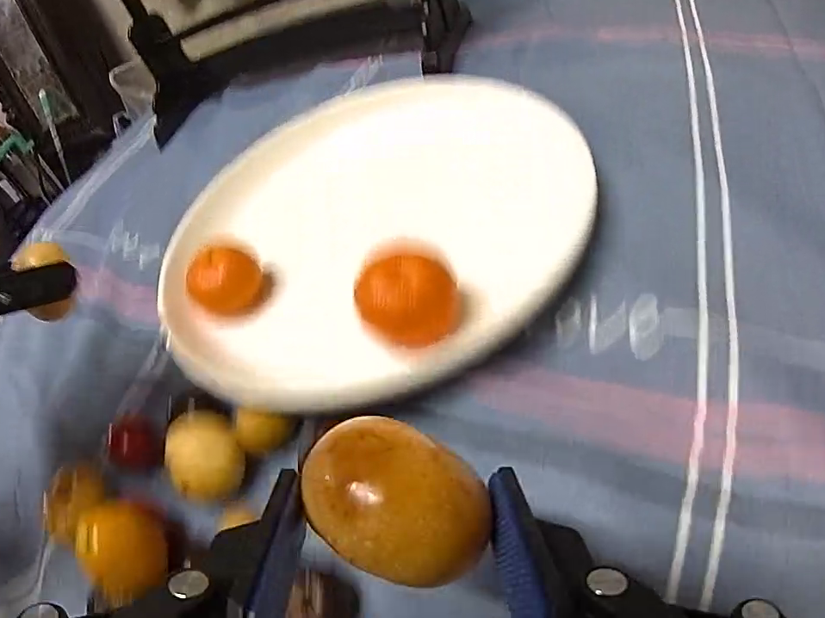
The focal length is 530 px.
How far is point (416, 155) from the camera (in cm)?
33.7
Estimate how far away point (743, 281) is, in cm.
19.9
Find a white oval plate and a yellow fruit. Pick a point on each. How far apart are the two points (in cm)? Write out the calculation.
White oval plate: pixel (476, 169), depth: about 30.6 cm
Yellow fruit: pixel (390, 499), depth: about 9.7 cm
Difference in the image plane: about 14.5 cm
Depth difference = 30.6 - 9.7 = 20.9 cm
Straight-line distance = sqrt(difference in the image plane^2 + depth difference^2) = sqrt(14.5^2 + 20.9^2) = 25.4 cm
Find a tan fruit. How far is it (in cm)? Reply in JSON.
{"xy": [261, 433], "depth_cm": 23.1}
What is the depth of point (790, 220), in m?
0.204
